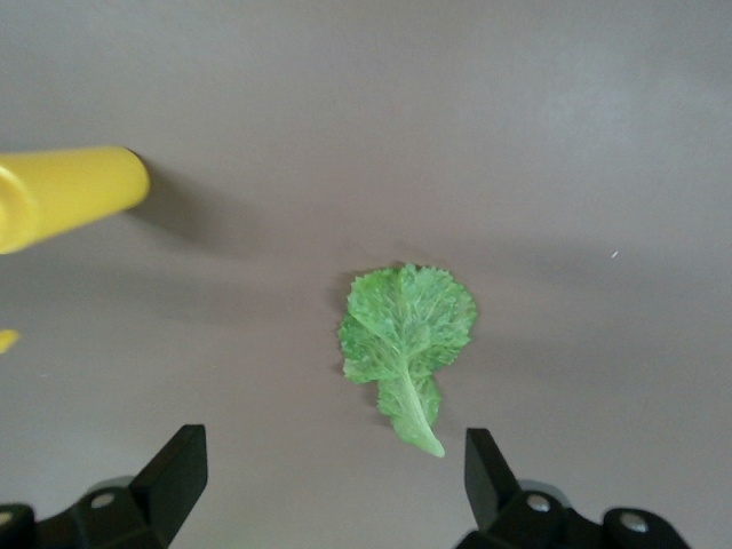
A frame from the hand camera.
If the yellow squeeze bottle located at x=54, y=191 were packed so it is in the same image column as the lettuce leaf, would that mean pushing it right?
yes
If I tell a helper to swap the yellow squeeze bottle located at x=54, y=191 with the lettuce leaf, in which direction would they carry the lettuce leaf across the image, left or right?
left
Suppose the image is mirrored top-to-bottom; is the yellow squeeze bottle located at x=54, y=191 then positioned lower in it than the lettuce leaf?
yes
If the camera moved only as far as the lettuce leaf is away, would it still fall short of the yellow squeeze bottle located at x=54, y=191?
no
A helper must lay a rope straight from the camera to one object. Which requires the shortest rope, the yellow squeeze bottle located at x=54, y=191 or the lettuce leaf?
the yellow squeeze bottle
